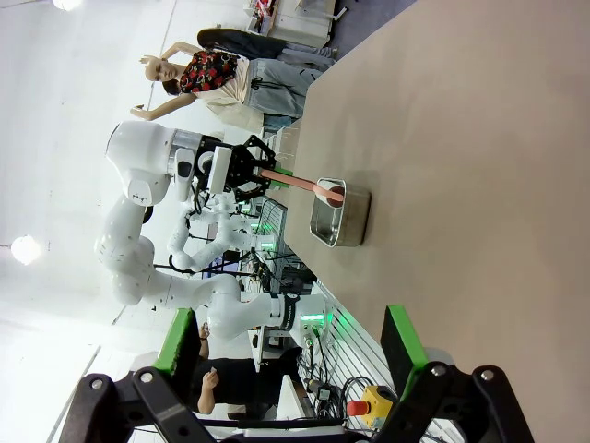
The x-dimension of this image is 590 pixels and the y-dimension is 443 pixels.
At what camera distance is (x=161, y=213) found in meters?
4.284

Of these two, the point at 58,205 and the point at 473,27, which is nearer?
the point at 473,27

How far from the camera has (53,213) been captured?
154.96 inches

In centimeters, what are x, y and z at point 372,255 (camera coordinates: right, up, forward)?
(13.4, -4.9, 57.2)

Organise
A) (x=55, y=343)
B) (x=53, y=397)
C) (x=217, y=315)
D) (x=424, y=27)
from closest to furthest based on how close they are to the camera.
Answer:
(x=424, y=27), (x=217, y=315), (x=53, y=397), (x=55, y=343)

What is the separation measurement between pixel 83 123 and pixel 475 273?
4.915m

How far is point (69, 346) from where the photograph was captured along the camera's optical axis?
314.5cm

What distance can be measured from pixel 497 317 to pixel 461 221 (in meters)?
0.123

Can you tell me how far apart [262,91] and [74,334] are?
146.65 inches

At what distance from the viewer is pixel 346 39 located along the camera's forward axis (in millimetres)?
3613

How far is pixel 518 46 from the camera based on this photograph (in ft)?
0.887

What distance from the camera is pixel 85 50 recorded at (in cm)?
359.6

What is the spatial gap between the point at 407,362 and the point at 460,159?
345 mm

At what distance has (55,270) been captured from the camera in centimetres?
405.6

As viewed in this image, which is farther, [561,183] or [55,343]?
[55,343]

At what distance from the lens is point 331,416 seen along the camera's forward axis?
36.95 inches

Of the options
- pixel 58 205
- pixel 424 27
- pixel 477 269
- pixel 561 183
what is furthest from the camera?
pixel 58 205

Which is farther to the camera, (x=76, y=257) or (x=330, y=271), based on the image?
(x=76, y=257)

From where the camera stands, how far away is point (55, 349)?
2995mm

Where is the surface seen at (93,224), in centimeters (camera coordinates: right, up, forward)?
(-284.9, 3.1, 412.6)

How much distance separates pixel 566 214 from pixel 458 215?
15.3 cm

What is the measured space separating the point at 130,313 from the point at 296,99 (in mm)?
3858

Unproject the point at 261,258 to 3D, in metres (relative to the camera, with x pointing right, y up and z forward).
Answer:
(-0.243, -0.224, 2.335)
